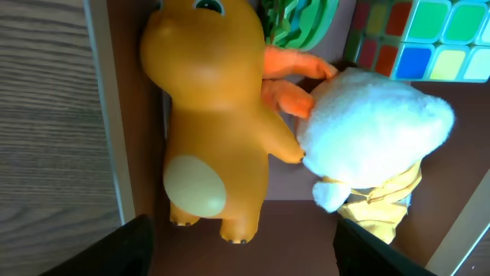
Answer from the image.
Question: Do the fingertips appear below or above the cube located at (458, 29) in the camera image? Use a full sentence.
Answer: In the camera image, the fingertips are below the cube located at (458, 29).

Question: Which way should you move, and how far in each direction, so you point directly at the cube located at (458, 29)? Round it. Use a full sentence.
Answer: You point straight at the cube located at (458, 29) after moving 10 cm right and 7 cm up.

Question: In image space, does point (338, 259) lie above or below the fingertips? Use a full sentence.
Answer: Point (338, 259) appears below the fingertips in the 2D image.

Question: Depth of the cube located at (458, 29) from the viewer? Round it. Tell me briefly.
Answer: The depth of the cube located at (458, 29) is 12 cm.

